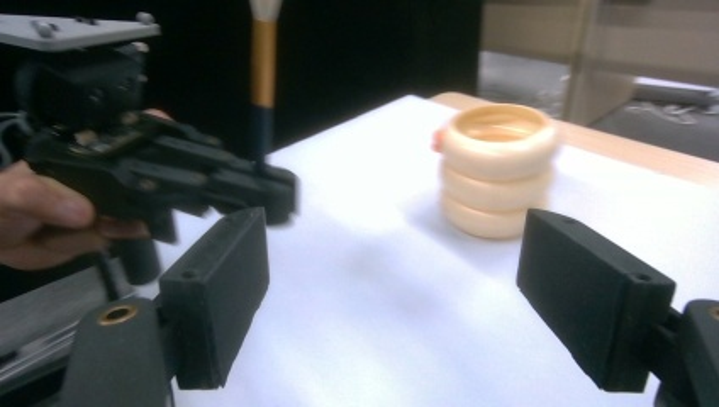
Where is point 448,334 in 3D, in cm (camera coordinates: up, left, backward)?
(-9.8, -6.7, -27.4)

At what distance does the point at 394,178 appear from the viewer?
45.1 centimetres

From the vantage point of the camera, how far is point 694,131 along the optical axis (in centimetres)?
163.8

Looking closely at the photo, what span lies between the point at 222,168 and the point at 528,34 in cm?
187.6

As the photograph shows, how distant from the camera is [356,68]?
116.5 centimetres

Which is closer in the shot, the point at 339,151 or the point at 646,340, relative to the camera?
the point at 646,340

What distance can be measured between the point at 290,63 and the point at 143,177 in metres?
0.941

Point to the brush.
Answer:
[263,77]

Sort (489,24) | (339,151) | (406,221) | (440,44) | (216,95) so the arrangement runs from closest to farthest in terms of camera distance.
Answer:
(406,221) < (339,151) < (216,95) < (440,44) < (489,24)

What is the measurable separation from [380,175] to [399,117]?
16.9 centimetres

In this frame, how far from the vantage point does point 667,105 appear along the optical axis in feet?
6.059

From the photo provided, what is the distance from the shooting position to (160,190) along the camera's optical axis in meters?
0.178

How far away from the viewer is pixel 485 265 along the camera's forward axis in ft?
1.059

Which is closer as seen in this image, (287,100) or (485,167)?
(485,167)

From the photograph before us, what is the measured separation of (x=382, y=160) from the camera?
49.2cm

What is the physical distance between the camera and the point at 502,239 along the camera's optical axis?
0.344m

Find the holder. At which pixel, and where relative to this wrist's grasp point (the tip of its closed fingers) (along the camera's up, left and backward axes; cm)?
(496,170), offset (3.3, -10.2, -18.5)

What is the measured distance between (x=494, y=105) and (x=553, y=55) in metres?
1.591

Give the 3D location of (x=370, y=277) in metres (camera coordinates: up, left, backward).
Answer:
(-0.066, -0.011, -0.330)
